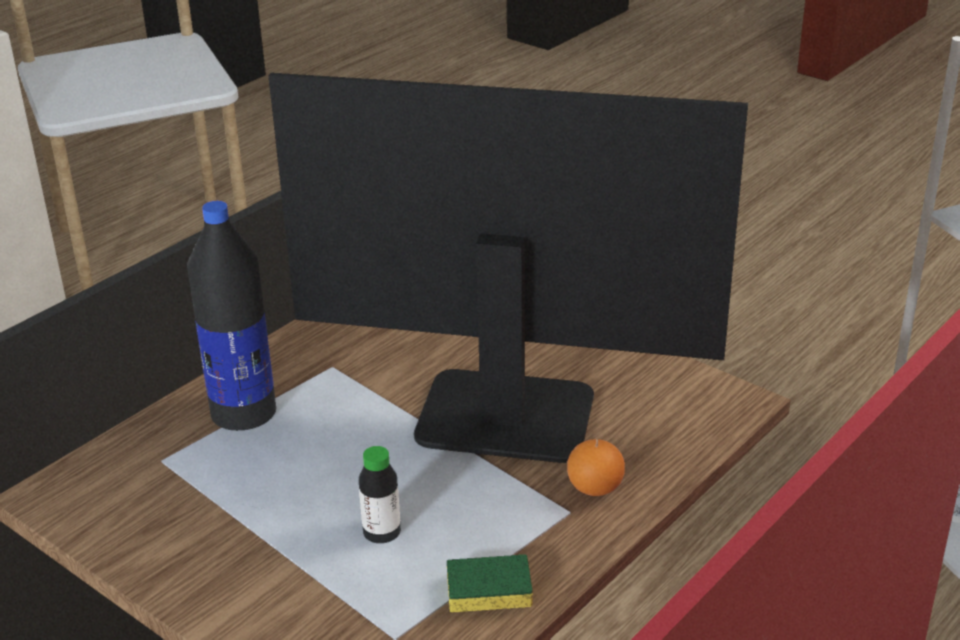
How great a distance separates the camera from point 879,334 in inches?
121.00

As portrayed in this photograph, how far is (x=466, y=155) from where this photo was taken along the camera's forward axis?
163.8 cm

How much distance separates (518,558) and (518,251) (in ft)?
1.192

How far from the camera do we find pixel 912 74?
4.255 metres

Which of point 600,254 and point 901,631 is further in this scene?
point 901,631

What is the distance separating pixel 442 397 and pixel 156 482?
389 mm

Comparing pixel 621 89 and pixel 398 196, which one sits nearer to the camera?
pixel 398 196

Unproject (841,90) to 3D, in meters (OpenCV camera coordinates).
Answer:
(1.084, -0.688, 4.166)

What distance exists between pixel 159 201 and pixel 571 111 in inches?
90.11

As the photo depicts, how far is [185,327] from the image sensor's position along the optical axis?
2.074 metres

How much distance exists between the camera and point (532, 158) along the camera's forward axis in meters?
1.622

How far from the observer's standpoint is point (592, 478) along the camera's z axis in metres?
1.672

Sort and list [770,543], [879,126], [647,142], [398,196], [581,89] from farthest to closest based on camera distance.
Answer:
[581,89], [879,126], [398,196], [647,142], [770,543]

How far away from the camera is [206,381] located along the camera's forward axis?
71.36 inches

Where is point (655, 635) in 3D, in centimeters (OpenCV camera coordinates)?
(14.6, 26.3, 115.9)

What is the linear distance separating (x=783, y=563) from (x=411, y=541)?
1.595 ft

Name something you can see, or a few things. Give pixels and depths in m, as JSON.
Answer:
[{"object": "sponge", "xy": [489, 583], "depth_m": 1.545}, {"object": "monitor", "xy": [510, 234], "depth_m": 1.684}]

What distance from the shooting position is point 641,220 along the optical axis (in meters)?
1.639
